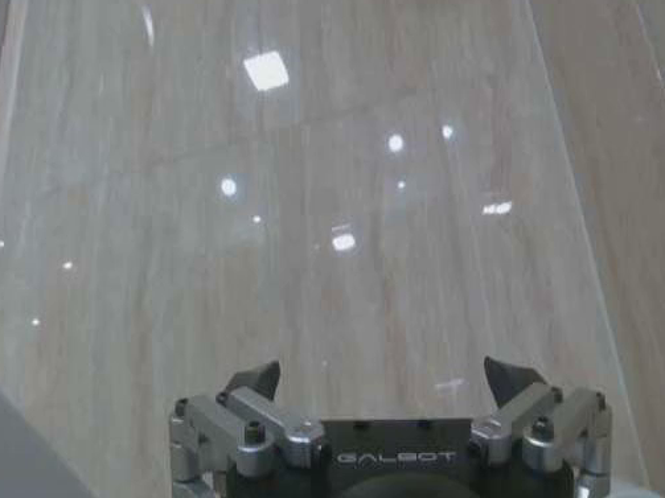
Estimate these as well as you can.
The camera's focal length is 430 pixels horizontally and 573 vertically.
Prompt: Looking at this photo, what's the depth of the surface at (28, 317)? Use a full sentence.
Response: Relative to the camera, the surface at (28, 317) sits at a depth of 0.817 m.

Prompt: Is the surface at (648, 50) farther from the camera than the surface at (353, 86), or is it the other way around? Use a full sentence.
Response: Of the surface at (648, 50) and the surface at (353, 86), the camera is farther from the surface at (353, 86).

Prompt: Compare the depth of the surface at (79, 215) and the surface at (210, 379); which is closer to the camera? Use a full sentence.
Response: Measured from the camera, the closer of the surface at (79, 215) and the surface at (210, 379) is the surface at (210, 379).

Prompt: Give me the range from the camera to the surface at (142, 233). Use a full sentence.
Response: Seen from the camera, the surface at (142, 233) lies at a depth of 0.788 m.

